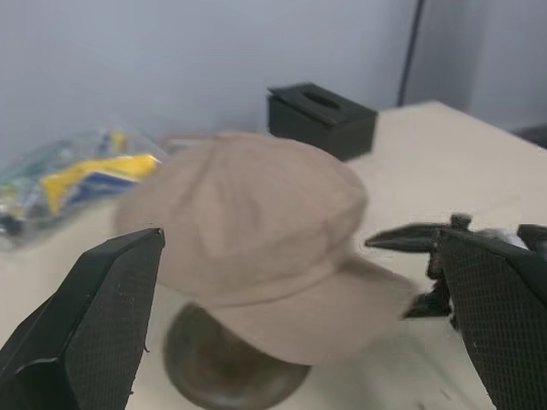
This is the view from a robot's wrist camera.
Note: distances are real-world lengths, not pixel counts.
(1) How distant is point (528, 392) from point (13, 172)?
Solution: around 65.5cm
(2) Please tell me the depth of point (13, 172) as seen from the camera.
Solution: around 56.4cm
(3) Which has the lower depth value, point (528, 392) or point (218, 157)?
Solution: point (528, 392)
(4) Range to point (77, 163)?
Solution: around 57.7cm
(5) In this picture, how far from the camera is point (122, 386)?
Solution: around 7.4cm
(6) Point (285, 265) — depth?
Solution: around 27.5cm
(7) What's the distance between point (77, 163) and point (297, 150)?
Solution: around 39.7cm
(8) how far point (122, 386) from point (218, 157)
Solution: around 24.9cm
